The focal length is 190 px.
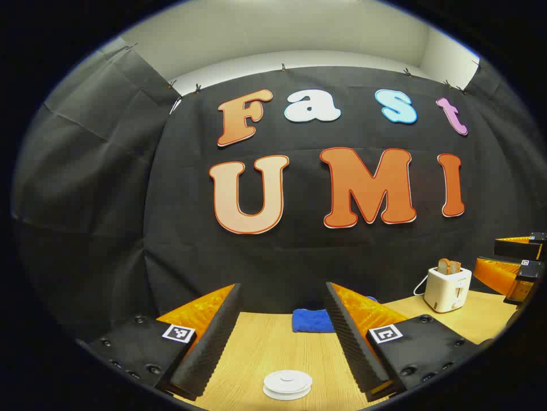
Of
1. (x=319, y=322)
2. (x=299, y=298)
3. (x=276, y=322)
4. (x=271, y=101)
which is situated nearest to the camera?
(x=319, y=322)

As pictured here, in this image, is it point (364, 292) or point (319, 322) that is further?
point (364, 292)

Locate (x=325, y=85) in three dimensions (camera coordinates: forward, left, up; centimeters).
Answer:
(67.8, -24.1, 66.4)

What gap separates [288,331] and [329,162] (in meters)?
0.692

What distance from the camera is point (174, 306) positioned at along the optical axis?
617 millimetres

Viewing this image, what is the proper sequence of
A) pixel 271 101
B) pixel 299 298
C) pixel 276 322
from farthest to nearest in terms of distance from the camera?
pixel 271 101 → pixel 299 298 → pixel 276 322

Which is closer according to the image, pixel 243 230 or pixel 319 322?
pixel 319 322

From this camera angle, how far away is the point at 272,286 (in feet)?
2.101

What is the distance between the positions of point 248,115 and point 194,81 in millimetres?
576

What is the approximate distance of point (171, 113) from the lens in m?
0.752

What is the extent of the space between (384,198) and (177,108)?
1.103 m

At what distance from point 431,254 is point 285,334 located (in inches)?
25.00

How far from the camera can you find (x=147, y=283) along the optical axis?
0.594 meters

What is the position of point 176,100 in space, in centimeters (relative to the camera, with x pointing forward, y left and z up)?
(79.7, 57.9, 70.7)

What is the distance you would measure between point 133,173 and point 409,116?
124.6 centimetres

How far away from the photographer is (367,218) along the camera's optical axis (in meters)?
0.576

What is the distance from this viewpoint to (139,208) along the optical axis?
0.637 metres

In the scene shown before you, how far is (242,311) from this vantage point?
64.5 cm

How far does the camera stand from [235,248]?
66.4cm

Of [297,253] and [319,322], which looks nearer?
[319,322]

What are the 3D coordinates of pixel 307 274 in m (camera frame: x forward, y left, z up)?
(0.629, -0.127, -0.291)

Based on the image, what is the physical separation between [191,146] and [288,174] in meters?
0.461

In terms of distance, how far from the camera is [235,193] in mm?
683
